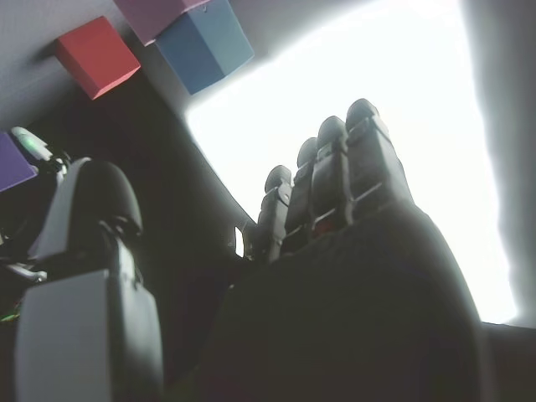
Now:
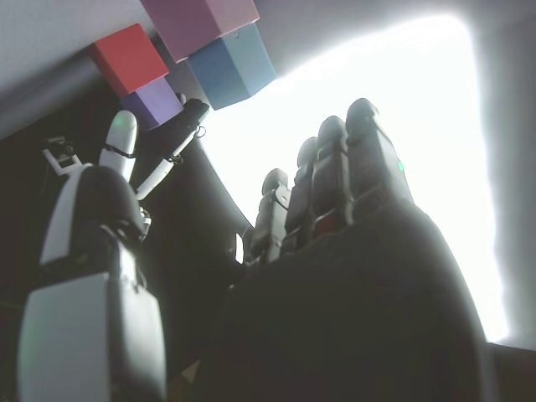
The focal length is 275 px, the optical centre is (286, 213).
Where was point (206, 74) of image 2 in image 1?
[176, 55]
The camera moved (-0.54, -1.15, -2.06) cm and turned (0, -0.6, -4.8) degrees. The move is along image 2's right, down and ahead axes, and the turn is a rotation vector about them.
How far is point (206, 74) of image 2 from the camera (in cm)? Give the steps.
Same point in image 1: (176, 55)
Lens distortion: small
With the camera's turn undone = (176, 55) rotated by (0, 0.6, 4.8) degrees = (193, 47)
Disparity in y = 47 − 74 = -27 px
Pixels from centre = 47 − 213 = -166 px
Depth = (focal length × move down − pixels from centre × move ahead) ÷ disparity = (275 × (-1.15) − (-166) × (-2.06)) ÷ (-27) = (-316.25 − 341.96) ÷ (-27) = -658.21 ÷ (-27) = 24.4 cm
